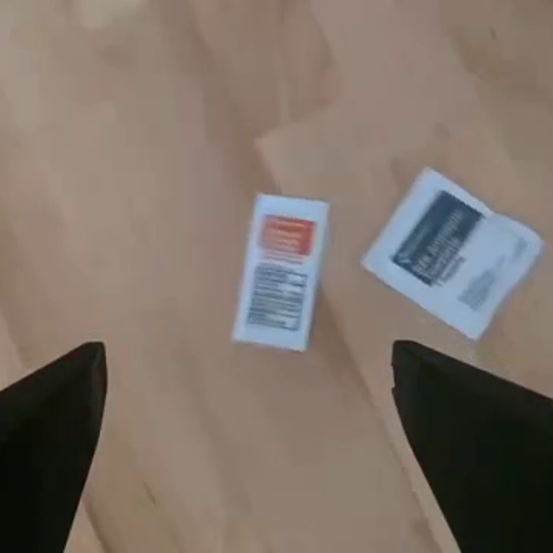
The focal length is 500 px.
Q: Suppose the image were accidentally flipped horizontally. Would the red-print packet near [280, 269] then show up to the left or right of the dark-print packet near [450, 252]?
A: Right
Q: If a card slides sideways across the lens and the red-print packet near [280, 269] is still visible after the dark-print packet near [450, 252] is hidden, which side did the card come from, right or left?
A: Right
